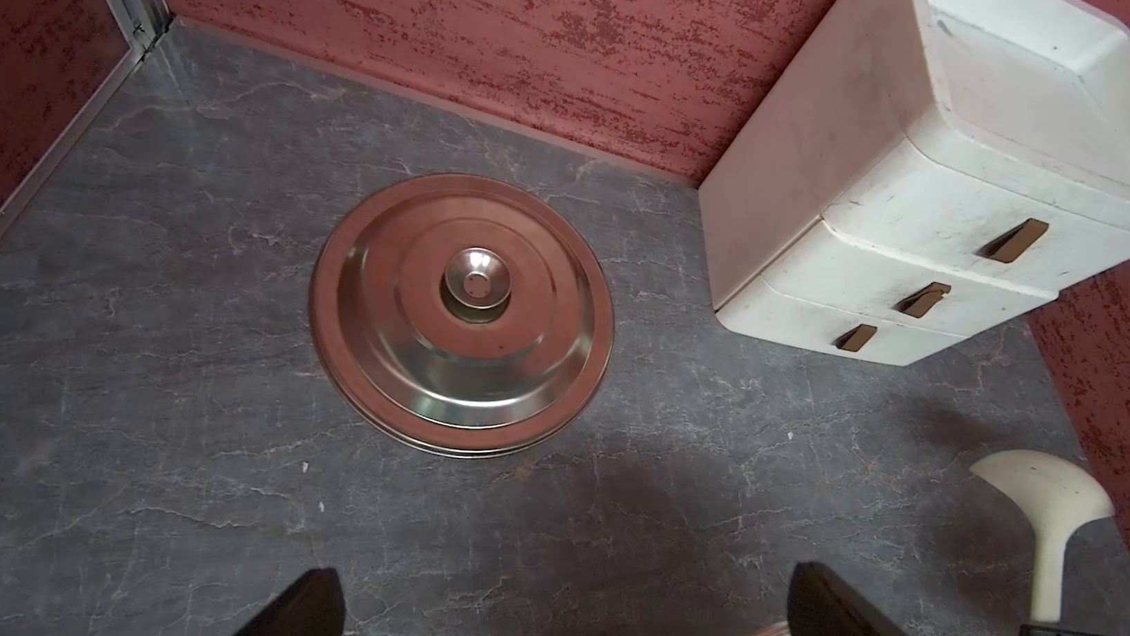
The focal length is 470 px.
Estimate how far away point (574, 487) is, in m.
0.38
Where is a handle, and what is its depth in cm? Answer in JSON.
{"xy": [1016, 241], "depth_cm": 35.2}
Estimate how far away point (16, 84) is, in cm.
36.8
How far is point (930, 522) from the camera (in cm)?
46.9
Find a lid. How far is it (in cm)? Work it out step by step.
Pixel: (462, 304)
Edge pixels: (321, 255), (601, 375)
Size in pixels = √((601 − 321)² + (375 − 255)²) = 305 px
Actual size ≈ 25.8 cm
Distance = focal length × actual size / size in pixels = 470 × 25.8 / 305 = 39.8 cm
